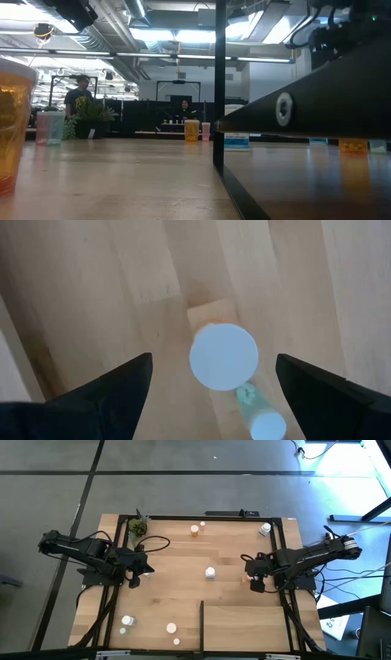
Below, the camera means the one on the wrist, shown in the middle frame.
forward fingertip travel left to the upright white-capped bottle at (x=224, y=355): 1.9 centimeters
